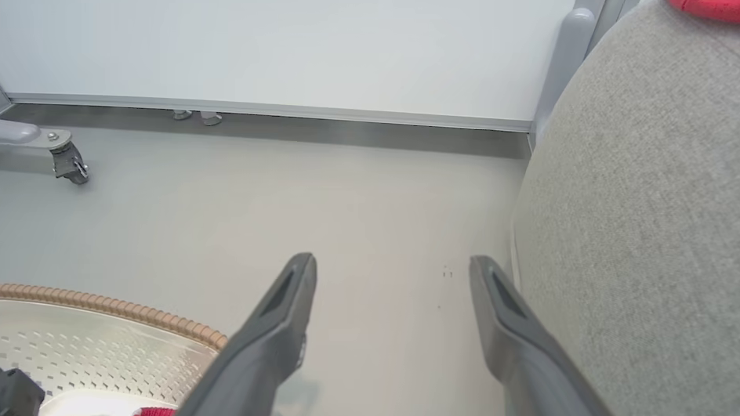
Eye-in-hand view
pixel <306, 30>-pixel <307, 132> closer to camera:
Pixel <306, 30>
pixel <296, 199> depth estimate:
0.584 m
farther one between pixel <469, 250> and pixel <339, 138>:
Pixel <339, 138>
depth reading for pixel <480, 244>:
0.504 m
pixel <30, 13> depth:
0.590 m
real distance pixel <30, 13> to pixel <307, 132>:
0.454 m
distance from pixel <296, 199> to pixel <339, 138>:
0.169 m
